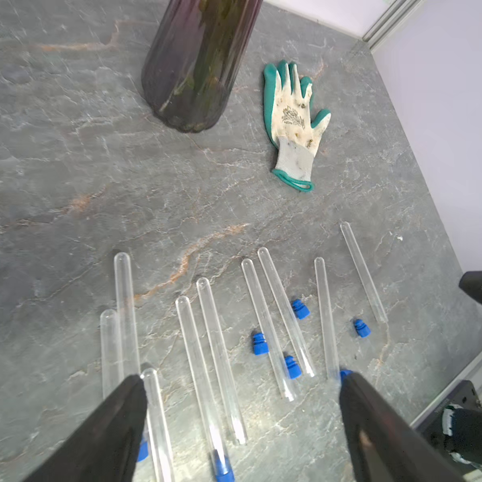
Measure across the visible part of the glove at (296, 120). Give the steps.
Physical span: about 20.2 cm
Endpoints: (296, 65), (298, 189)
Apparent span = sqrt((298 - 296)^2 + (189 - 65)^2) = 124 px
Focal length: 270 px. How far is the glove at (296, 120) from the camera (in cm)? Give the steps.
Distance = focal length * physical span / apparent span = 270 * 20.2 / 124 = 44.0 cm
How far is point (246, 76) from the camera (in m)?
0.418
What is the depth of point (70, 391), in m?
0.212
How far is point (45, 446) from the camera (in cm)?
19.7
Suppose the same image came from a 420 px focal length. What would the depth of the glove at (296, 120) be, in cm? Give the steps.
Distance = focal length * physical span / apparent span = 420 * 20.2 / 124 = 68.4 cm
